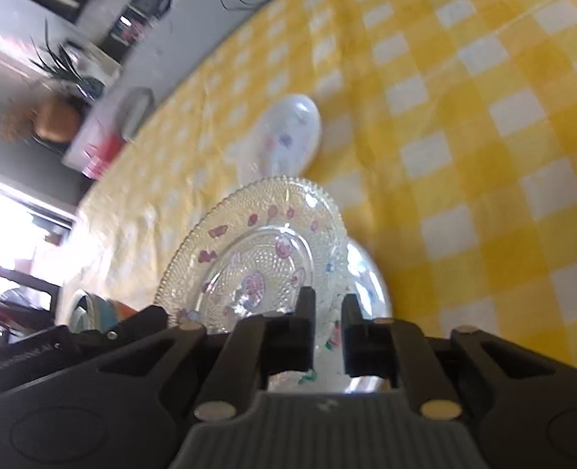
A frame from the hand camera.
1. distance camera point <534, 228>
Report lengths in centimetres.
~16.9 centimetres.
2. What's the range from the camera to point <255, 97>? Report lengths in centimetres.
~41.2 centimetres.
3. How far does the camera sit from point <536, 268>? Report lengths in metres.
~0.162 metres.
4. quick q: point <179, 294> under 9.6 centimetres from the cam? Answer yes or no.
No.
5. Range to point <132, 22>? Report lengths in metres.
~1.843 metres.
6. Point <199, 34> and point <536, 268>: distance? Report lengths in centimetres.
~192.6 centimetres.
